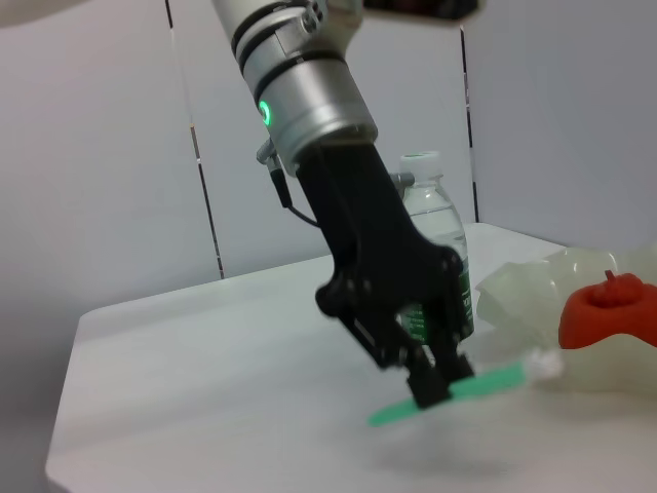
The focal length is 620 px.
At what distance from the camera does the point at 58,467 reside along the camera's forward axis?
0.466 meters

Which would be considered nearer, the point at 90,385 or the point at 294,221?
the point at 90,385

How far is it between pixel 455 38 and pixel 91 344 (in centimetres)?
65.5

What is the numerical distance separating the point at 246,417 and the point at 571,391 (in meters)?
0.250

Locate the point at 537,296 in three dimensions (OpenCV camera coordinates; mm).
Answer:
(185, 44, 571)

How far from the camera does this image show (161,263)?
897mm

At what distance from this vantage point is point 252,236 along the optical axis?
0.925 m

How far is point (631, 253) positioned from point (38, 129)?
715 millimetres

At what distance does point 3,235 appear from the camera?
32.56 inches

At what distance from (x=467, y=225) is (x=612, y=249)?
0.935ft

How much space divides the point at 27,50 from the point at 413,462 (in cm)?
70.0

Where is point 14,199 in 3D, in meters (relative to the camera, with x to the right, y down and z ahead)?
(-0.420, -0.063, 0.823)

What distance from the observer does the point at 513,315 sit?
494mm

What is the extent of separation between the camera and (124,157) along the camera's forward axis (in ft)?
2.800

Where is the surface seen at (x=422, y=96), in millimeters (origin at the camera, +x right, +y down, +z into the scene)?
(131, -228, 936)

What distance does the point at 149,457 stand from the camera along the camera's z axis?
18.21 inches

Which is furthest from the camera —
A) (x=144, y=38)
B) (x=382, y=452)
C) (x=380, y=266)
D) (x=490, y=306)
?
(x=144, y=38)

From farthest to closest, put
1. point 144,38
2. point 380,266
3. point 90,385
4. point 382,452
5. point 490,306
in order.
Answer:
point 144,38 → point 90,385 → point 490,306 → point 382,452 → point 380,266

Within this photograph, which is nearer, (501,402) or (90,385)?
(501,402)

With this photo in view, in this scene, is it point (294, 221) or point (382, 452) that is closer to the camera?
point (382, 452)

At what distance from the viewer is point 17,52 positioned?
78.8cm

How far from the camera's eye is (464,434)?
0.430m

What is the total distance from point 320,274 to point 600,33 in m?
0.441
